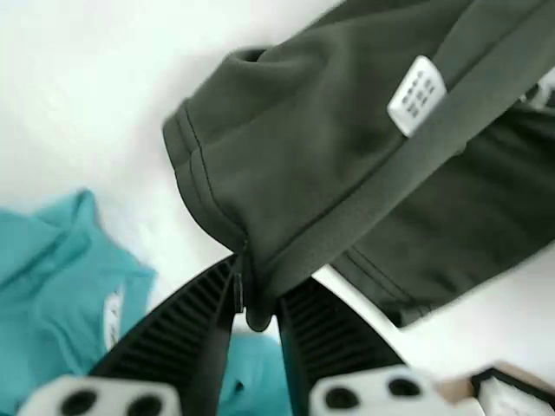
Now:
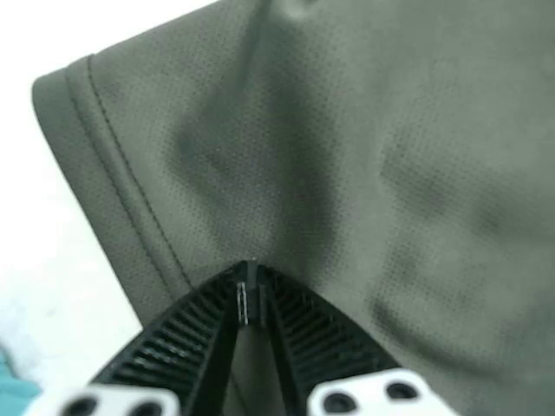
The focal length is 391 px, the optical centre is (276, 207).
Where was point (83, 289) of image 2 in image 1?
[171, 213]
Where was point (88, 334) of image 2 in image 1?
[179, 238]
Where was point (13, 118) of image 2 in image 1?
[110, 123]
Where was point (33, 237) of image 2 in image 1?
[136, 190]
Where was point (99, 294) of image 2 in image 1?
[181, 214]
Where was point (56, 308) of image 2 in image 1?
[158, 227]
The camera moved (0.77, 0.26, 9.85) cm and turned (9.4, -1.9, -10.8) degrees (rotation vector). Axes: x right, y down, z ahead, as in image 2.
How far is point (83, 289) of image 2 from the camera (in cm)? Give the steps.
In image 1: (171, 213)
Lens distortion: small
Without the rotation = (171, 213) rotated by (-9.4, 1.9, 10.8) degrees = (178, 258)
Disparity in x = 178 - 83 = 95 px
Pixels from centre = 178 - 276 = -98 px
Depth = (focal length * move right - pixels from centre * move ahead) / disparity = (391 * 0.77 - (-98) * 9.85) / 95 = (301.07 - (-965.3)) / 95 = 1266.37 / 95 = 13.3 cm
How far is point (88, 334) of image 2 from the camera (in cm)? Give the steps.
In image 1: (179, 238)
Lens distortion: small
Without the rotation = (179, 238) rotated by (-9.4, 1.9, 10.8) degrees = (180, 285)
Disparity in x = 180 - 88 = 92 px
Pixels from centre = 180 - 276 = -96 px
Depth = (focal length * move right - pixels from centre * move ahead) / disparity = (391 * 0.77 - (-96) * 9.85) / 92 = (301.07 - (-945.6)) / 92 = 1246.67 / 92 = 13.6 cm
